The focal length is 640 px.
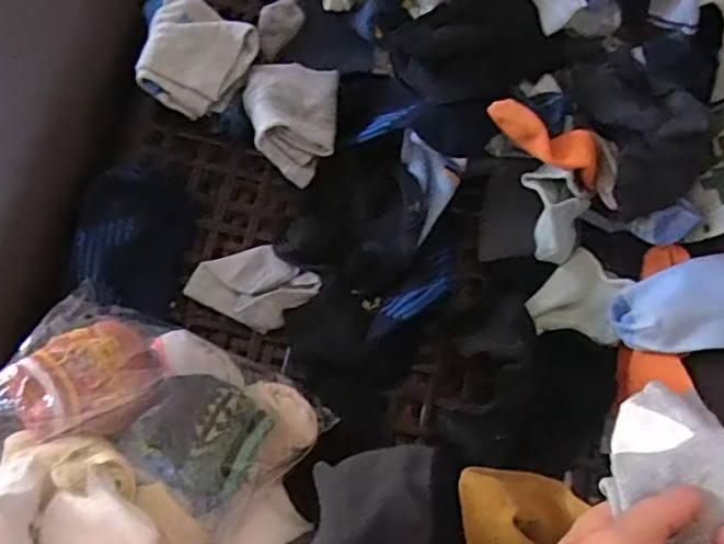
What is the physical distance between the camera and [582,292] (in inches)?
20.12

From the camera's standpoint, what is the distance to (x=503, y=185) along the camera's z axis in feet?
1.768

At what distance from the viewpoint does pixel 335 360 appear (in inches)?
20.65

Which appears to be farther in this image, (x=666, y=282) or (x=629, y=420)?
(x=666, y=282)

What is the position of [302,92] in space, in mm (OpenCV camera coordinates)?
(-51, -154, 547)

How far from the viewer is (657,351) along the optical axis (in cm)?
46.0

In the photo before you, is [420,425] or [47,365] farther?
[420,425]

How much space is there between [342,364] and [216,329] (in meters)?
0.112

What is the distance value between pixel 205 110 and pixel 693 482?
0.450 meters

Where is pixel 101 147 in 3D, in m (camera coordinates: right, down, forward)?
(-0.231, -0.110, 0.568)

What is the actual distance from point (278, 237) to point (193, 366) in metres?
0.134

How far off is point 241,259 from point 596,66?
319 mm

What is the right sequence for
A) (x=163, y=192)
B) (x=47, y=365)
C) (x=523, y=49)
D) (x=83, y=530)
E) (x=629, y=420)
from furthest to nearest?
(x=163, y=192) > (x=523, y=49) > (x=47, y=365) > (x=83, y=530) > (x=629, y=420)

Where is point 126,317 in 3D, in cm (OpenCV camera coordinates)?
(-17.5, 3.4, 47.7)

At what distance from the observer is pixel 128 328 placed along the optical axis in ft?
1.546

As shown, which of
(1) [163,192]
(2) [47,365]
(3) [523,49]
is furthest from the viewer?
(1) [163,192]

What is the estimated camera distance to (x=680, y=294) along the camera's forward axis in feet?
1.521

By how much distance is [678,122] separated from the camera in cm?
43.7

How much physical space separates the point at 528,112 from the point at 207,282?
0.951 feet

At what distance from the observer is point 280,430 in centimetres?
46.3

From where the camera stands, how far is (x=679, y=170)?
0.447 metres

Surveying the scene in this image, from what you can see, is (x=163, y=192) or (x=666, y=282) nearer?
(x=666, y=282)

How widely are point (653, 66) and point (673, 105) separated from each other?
4.1cm
